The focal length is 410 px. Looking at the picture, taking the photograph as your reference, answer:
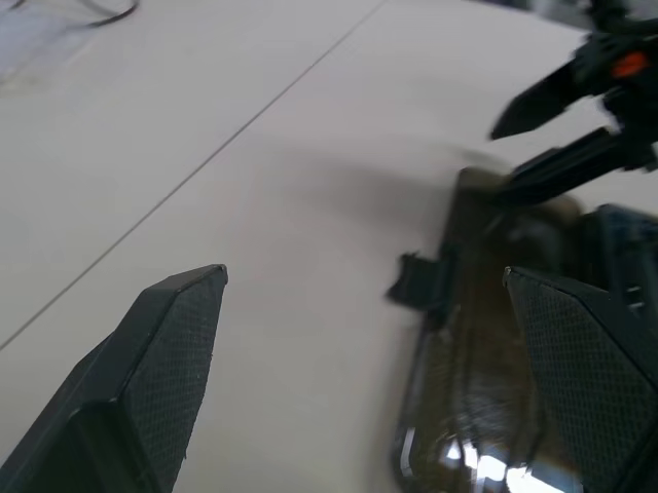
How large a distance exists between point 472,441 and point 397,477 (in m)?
0.034

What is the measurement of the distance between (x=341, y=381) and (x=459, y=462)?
0.182 feet

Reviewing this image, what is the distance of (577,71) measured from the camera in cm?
21.9

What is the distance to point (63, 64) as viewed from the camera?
341 mm

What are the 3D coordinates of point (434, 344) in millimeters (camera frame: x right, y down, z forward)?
(48, 44, 184)

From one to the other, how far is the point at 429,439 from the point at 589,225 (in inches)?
6.67

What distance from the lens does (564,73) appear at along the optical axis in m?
0.234

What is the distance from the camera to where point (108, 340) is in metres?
0.065

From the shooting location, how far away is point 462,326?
191 mm

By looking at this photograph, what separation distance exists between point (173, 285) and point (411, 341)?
136mm

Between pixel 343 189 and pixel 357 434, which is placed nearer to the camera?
pixel 357 434

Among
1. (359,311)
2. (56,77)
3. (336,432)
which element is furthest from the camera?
(56,77)

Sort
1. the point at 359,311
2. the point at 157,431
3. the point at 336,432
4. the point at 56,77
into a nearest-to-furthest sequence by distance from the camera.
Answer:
the point at 157,431
the point at 336,432
the point at 359,311
the point at 56,77

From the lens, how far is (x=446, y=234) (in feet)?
0.770

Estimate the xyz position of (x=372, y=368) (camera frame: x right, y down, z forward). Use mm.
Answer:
(20, 54, 182)

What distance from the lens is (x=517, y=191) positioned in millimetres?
243

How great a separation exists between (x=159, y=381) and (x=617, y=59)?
237 millimetres

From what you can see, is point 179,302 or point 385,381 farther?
point 385,381

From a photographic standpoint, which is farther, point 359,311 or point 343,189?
point 343,189

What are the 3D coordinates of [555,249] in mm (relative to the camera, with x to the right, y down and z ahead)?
(130, 1, 231)

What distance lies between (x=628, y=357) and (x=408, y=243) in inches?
6.68

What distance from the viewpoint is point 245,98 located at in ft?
1.087

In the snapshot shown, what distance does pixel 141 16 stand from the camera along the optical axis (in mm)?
424
